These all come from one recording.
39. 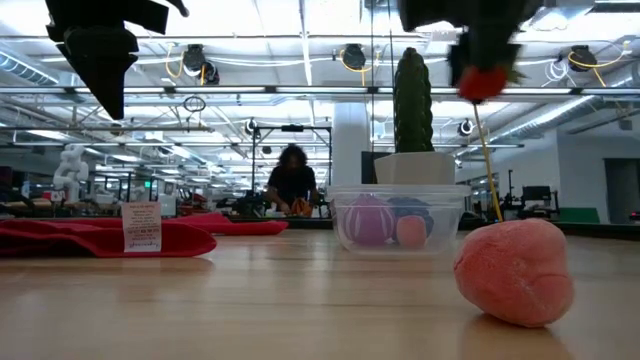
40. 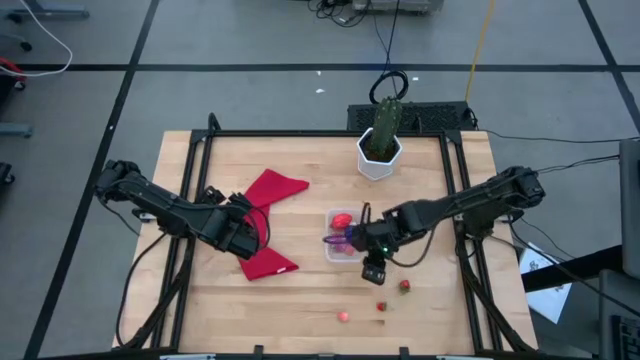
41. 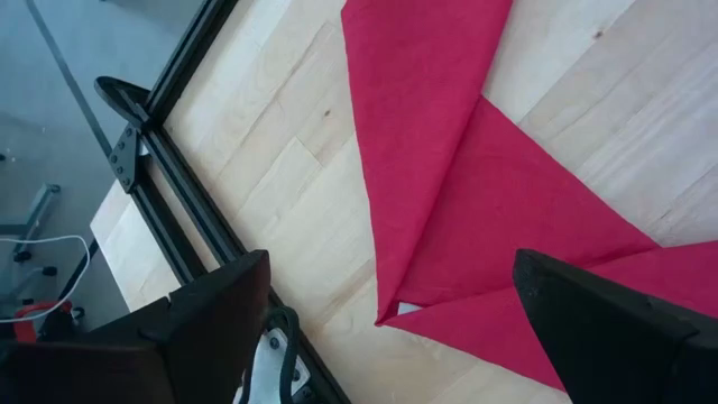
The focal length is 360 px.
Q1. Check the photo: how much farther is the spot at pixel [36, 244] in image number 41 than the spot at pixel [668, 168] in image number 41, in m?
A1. 2.260

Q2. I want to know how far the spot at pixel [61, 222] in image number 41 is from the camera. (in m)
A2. 2.326

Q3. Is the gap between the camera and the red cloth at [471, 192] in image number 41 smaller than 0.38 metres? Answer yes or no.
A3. Yes

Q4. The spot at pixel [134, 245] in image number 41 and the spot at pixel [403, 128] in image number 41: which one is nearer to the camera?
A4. spot at pixel [403, 128] in image number 41

